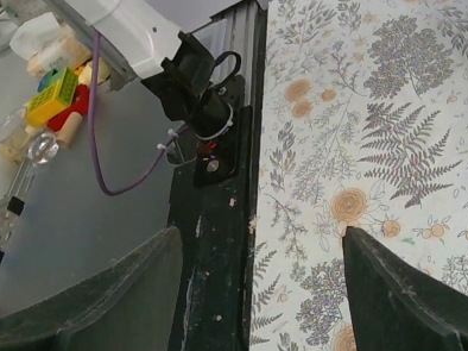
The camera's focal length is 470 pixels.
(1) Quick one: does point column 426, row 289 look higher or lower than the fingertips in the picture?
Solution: lower
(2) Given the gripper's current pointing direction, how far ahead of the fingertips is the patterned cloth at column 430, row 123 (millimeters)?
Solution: about 281 mm
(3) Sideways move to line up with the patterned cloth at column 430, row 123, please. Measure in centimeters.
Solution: 17.4 cm to the right
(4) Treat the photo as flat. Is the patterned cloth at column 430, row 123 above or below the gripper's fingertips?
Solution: above
